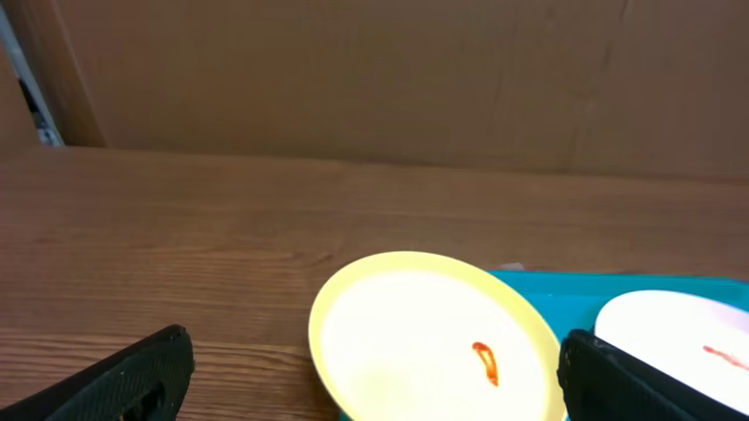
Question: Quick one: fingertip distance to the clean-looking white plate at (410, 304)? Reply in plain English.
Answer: Straight-line range from the fingertips to the clean-looking white plate at (410, 304): 236 mm.

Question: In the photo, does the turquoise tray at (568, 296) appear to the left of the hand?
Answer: No.

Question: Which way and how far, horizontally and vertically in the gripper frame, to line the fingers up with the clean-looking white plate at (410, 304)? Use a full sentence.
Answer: Aligning the claw with the clean-looking white plate at (410, 304) in the gripper's frame takes 29 mm to the right and 142 mm down.

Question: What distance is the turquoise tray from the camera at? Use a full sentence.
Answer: The range from the camera to the turquoise tray is 358 mm.

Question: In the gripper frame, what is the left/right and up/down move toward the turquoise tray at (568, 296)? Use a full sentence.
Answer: In the gripper frame, pointing the fingers straight at the turquoise tray at (568, 296) calls for a shift of 182 mm to the right and 158 mm down.

